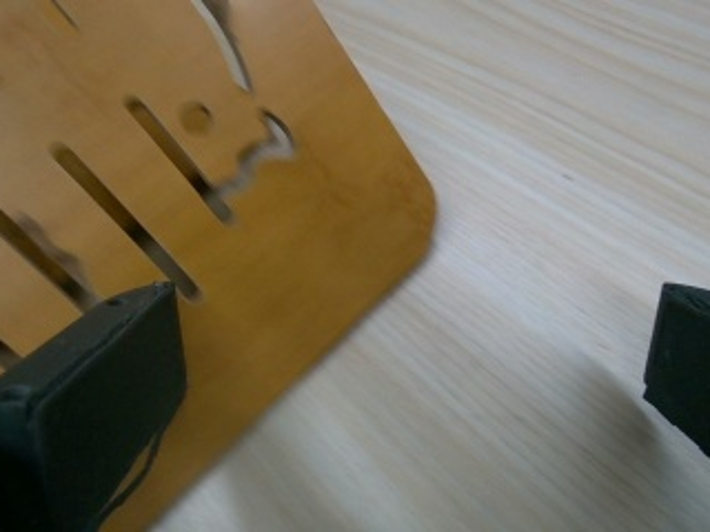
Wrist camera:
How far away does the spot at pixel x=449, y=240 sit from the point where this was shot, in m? 0.126
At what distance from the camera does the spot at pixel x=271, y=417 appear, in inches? 4.3
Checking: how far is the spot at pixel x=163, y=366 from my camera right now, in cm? 7.6
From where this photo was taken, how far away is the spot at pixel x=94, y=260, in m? 0.086
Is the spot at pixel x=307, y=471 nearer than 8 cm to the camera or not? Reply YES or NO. NO
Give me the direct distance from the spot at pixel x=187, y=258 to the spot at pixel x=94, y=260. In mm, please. 15
